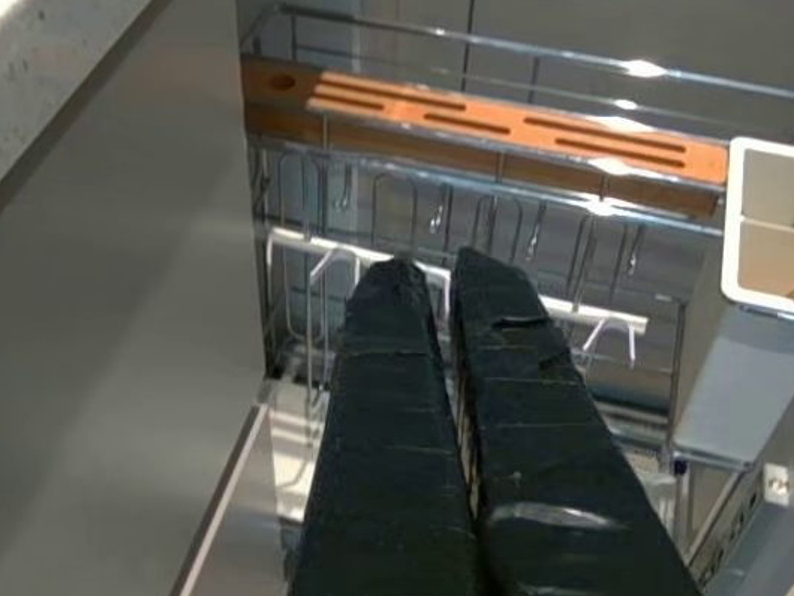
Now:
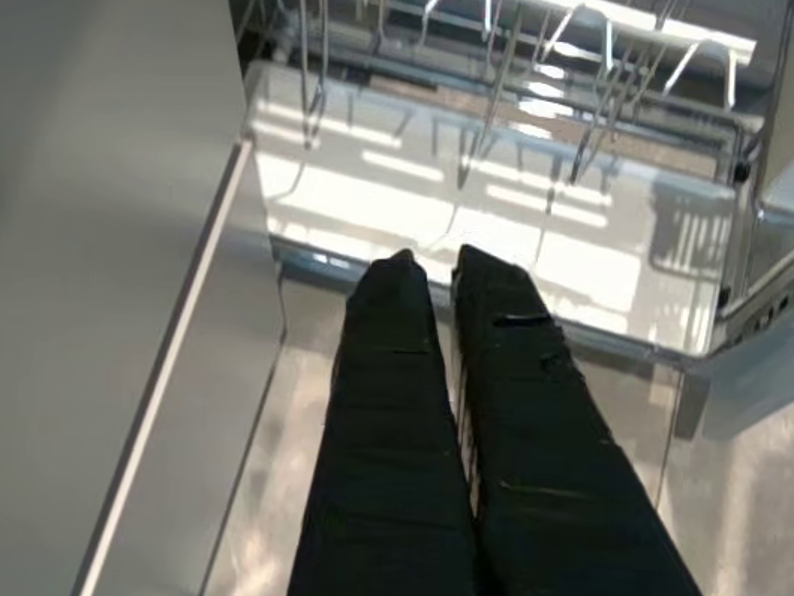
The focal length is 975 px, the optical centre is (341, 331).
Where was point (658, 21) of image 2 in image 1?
[574, 306]
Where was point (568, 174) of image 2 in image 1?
hidden
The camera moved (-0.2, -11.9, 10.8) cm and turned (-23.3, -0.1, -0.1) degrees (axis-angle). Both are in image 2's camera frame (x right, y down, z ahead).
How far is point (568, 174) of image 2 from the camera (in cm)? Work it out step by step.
Same point in image 1: hidden, so can't triangulate
Estimated depth ≈ 78.7 cm
